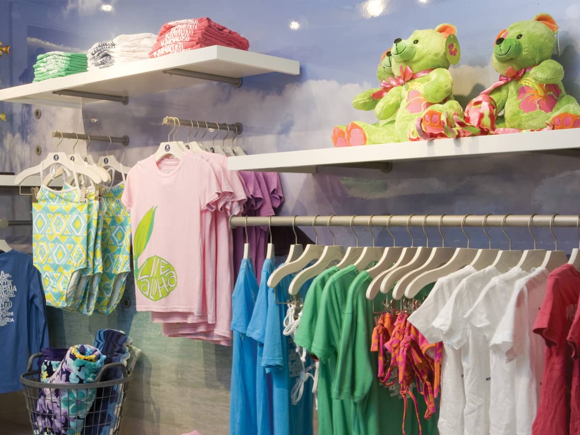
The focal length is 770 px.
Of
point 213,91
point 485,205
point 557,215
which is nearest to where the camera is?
point 557,215

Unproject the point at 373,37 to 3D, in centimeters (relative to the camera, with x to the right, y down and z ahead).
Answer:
(29, -63, 273)

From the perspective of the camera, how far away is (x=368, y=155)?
89.5 inches

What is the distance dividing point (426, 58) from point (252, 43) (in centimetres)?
95

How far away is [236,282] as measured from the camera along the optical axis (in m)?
2.72

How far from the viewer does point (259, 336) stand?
95.4 inches

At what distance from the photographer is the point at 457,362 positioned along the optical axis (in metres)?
2.04

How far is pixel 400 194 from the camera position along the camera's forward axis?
8.77 ft

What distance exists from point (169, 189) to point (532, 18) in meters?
1.39

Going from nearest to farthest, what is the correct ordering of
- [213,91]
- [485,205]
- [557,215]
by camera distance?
[557,215]
[485,205]
[213,91]

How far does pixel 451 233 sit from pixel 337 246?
1.24ft

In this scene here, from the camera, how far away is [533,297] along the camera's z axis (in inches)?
78.2

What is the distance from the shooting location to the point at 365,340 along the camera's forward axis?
2.19 metres

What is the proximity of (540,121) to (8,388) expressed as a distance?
262 cm

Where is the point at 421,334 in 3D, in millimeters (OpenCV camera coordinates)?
(353, 316, 2097)

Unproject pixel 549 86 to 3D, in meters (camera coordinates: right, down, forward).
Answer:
(0.74, -0.37, 2.22)

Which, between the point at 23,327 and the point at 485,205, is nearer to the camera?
the point at 485,205

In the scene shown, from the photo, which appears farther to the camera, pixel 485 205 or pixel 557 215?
pixel 485 205

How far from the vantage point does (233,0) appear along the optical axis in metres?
3.15

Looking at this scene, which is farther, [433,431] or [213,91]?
[213,91]

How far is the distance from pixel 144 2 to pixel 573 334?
2441 millimetres

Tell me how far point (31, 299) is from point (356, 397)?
206 centimetres

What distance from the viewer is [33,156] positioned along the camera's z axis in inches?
157
